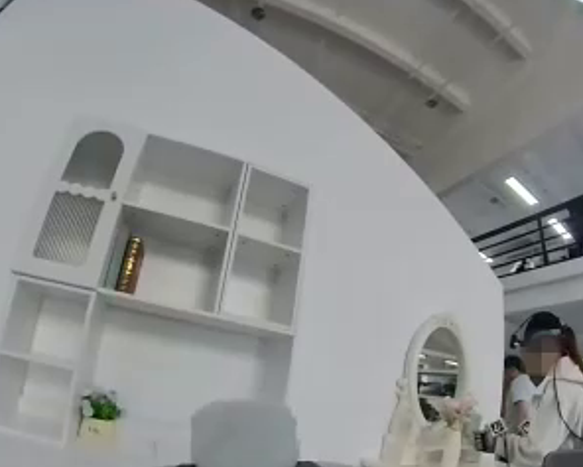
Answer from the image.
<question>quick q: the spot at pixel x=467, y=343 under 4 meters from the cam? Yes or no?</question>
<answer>Yes.</answer>
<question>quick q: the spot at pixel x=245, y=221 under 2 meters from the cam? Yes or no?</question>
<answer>Yes.</answer>
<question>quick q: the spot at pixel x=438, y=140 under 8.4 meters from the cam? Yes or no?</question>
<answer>Yes.</answer>
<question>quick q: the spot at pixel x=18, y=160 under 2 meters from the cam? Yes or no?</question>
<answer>Yes.</answer>
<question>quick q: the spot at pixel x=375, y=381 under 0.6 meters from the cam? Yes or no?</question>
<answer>No.</answer>
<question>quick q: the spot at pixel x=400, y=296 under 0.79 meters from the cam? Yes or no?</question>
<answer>No.</answer>
